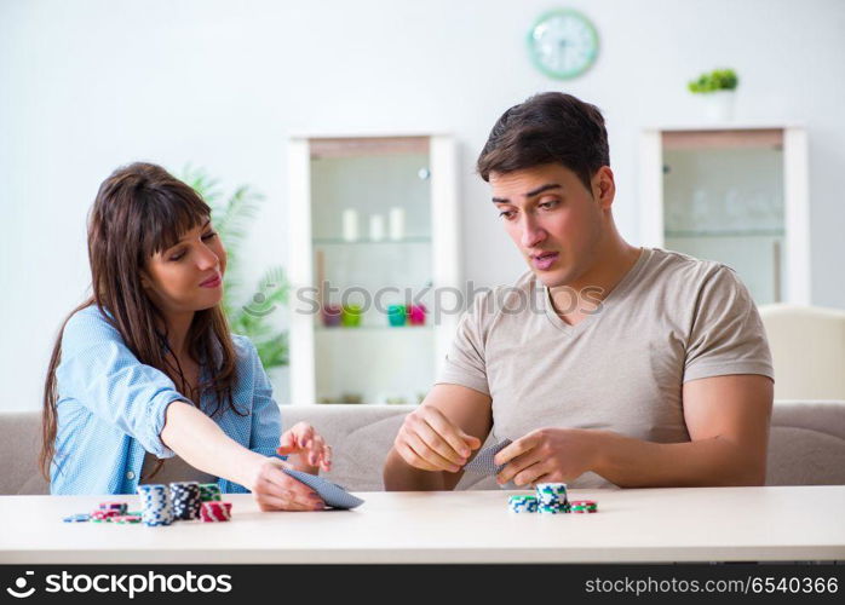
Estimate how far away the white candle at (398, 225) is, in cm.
516.0
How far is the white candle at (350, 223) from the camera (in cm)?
516.8
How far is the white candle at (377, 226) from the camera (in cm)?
518.8
